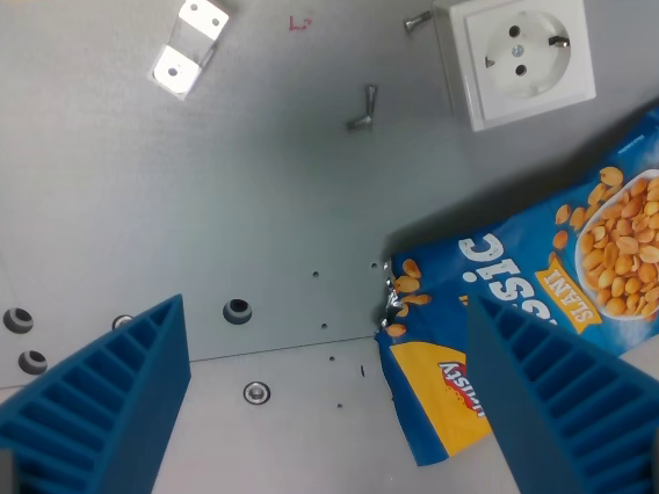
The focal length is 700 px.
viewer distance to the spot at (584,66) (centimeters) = 42.0
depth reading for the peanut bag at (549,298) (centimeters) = 50.4
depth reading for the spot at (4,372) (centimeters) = 58.6
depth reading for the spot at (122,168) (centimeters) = 51.2
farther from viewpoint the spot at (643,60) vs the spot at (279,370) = spot at (279,370)
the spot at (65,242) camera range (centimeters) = 53.7
